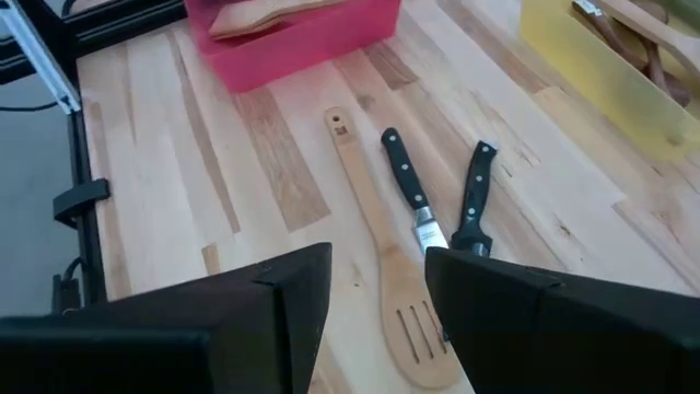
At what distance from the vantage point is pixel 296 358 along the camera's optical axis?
7.1cm

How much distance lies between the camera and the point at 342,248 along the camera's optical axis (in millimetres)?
344

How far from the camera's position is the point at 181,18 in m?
0.536

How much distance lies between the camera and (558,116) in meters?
0.391

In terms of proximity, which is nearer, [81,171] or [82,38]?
[81,171]

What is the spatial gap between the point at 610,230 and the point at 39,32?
70.6 centimetres

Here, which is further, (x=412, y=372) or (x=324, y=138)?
(x=324, y=138)

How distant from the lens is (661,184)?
343mm

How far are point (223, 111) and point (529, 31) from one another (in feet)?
1.279

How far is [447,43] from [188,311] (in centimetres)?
49.0

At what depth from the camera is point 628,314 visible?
47 millimetres

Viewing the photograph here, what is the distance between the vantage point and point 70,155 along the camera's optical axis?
434mm

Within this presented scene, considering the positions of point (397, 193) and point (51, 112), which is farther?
point (51, 112)

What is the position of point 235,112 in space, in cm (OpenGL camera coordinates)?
(-14.2, 10.7, -43.8)

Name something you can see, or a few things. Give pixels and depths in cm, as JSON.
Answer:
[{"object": "slotted turner", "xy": [386, 278], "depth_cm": 32.6}]

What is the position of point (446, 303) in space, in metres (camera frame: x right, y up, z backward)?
(0.026, -0.028, -0.095)

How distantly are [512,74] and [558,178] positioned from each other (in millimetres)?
147

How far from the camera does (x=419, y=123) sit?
0.404m
